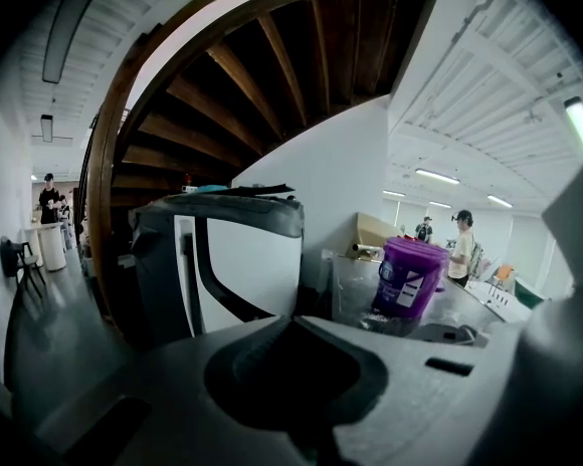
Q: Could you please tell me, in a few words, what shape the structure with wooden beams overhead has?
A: A curved arch
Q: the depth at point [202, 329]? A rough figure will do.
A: Its depth is about 41 cm.
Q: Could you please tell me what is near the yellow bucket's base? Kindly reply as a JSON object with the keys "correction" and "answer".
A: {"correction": "The bucket is purple, not yellow.", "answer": "Clear, shiny plastic-looking material is near its base."}
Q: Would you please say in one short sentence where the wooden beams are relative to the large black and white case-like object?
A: The wooden beams are above the black and white case-like object.
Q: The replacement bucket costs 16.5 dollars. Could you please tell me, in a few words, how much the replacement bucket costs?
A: 16.5 dollars
